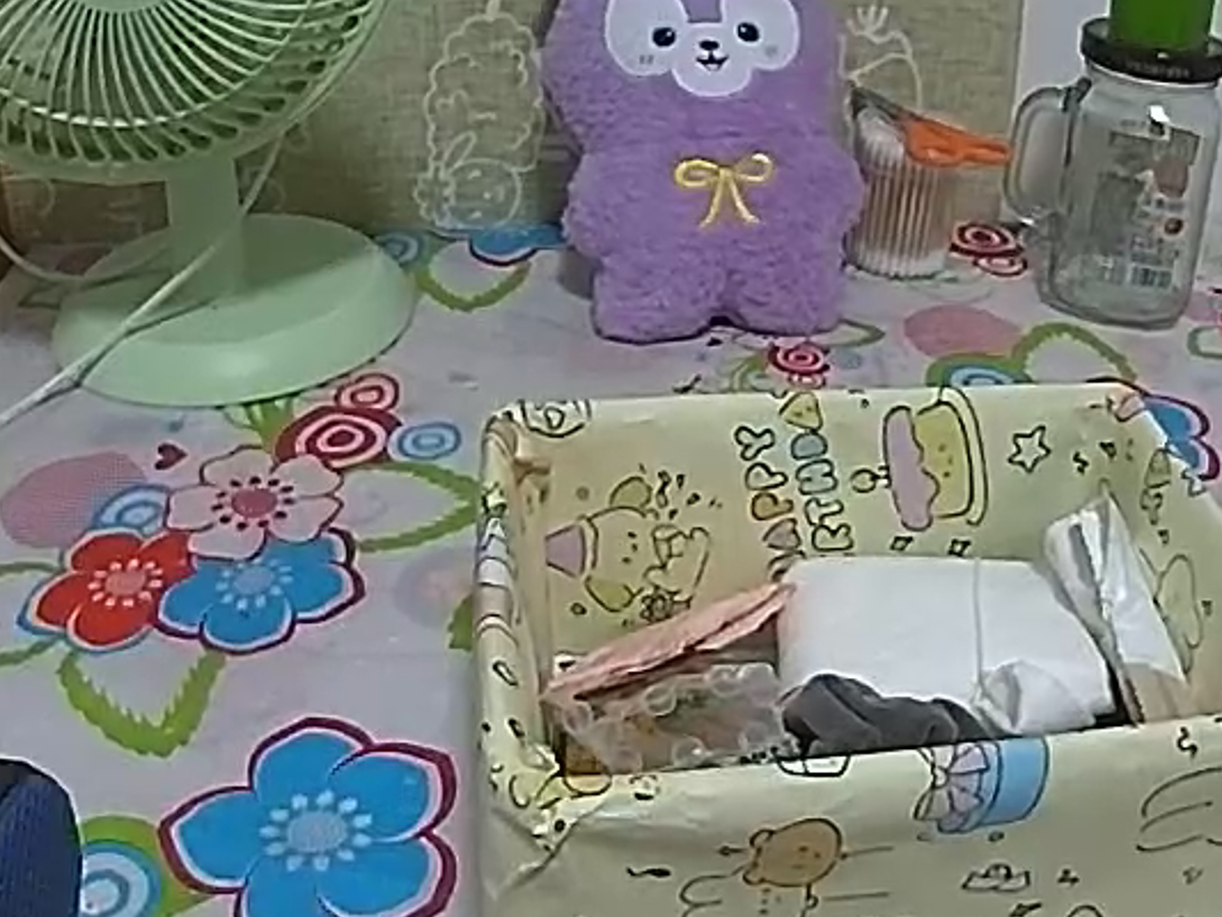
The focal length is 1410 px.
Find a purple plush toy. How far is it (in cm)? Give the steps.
Position in the image: (709, 145)
Endpoints: (569, 137), (850, 95)
Size in pixels = √((850 − 569)² + (137 − 95)²) = 284 px
Actual size ≈ 13.3 cm
Depth = focal length × actual size / size in pixels = 1410 × 13.3 / 284 = 66.0 cm
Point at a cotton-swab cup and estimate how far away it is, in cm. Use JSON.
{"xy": [927, 191], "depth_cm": 68.7}
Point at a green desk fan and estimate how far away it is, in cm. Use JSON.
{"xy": [136, 8], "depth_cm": 46.2}
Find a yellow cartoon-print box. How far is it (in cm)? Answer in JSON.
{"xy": [870, 902], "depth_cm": 28.8}
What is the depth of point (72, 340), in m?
0.607
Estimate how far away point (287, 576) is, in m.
0.481
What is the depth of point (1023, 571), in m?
0.391
